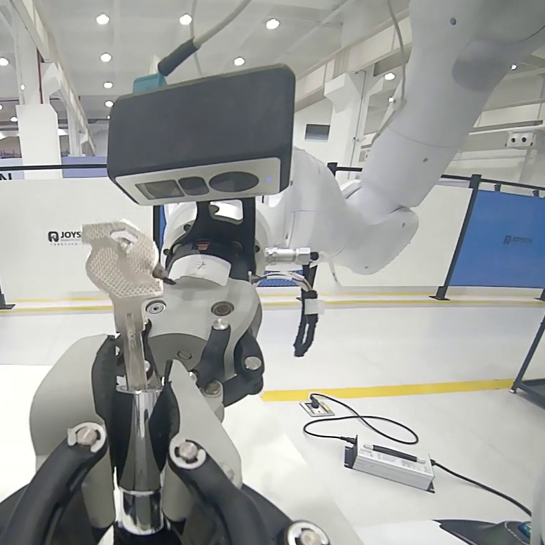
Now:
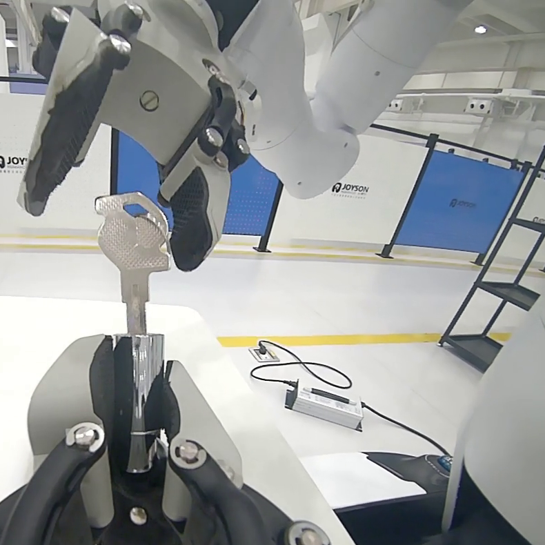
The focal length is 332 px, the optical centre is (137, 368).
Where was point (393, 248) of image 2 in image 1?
[448, 290]
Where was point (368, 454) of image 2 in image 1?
[441, 523]
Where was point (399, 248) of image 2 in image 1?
[454, 289]
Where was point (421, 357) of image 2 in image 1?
[492, 406]
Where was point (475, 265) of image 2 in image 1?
[540, 301]
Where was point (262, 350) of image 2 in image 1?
[314, 403]
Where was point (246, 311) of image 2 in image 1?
[294, 363]
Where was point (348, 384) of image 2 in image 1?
[413, 439]
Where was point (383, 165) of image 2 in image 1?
[426, 209]
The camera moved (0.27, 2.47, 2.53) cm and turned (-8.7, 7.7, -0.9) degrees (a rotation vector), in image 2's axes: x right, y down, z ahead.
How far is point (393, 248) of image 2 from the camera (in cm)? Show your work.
Same point in image 1: (448, 290)
Lens distortion: too large to triangulate
Depth by eye ≈ 337.8 cm
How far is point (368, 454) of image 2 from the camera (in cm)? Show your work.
Same point in image 1: (441, 523)
Lens distortion: too large to triangulate
Depth by eye ≈ 68.8 cm
